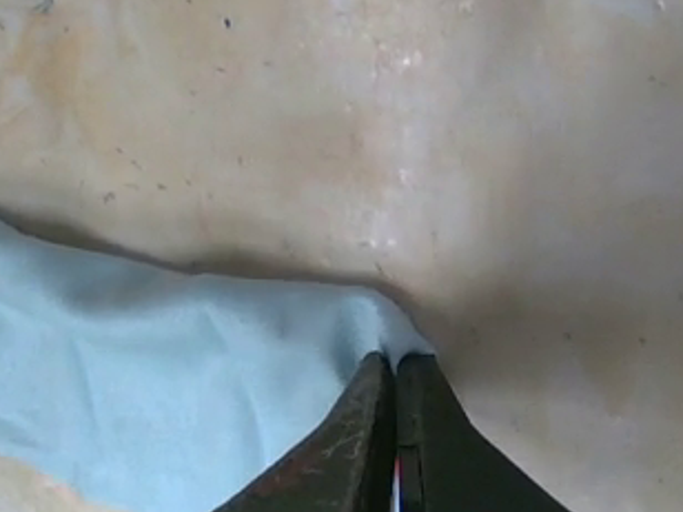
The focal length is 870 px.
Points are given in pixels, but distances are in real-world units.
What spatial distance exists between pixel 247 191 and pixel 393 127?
0.109 ft

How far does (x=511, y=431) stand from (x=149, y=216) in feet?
0.26

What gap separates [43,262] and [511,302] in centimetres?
10.4

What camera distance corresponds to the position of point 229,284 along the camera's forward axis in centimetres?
16.5

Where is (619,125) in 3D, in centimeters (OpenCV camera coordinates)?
(3.9, -1.8, 11.8)

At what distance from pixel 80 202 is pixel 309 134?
0.196 ft

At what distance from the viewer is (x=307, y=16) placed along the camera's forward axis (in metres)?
0.14

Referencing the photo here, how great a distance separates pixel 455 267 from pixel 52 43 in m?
0.09

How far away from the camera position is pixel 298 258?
0.16 m

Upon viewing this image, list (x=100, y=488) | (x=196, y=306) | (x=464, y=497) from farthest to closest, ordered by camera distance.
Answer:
(x=100, y=488) → (x=196, y=306) → (x=464, y=497)

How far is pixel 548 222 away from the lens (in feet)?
0.42

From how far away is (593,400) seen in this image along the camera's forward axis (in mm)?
135

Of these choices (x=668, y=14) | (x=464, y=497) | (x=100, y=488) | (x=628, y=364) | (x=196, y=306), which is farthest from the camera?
(x=100, y=488)

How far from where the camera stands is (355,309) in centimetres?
15.0

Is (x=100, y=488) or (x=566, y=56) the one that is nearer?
(x=566, y=56)

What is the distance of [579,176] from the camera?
12.3 cm

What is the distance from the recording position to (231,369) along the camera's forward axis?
0.17 meters

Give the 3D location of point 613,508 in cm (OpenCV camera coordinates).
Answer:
(4.5, 4.2, 14.1)

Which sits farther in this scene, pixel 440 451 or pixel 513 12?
pixel 513 12

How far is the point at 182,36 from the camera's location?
15.2 centimetres

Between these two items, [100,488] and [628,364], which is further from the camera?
[100,488]

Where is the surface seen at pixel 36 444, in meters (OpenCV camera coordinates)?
(-0.073, 0.045, 0.217)

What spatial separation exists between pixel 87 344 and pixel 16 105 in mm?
51
